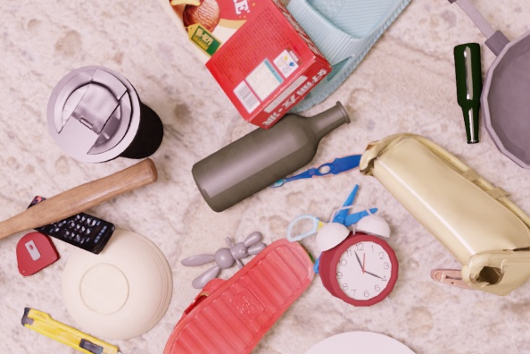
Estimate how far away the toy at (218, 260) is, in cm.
107.9
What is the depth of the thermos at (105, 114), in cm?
99.2
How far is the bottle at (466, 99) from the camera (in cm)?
102.4
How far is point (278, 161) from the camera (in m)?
1.005
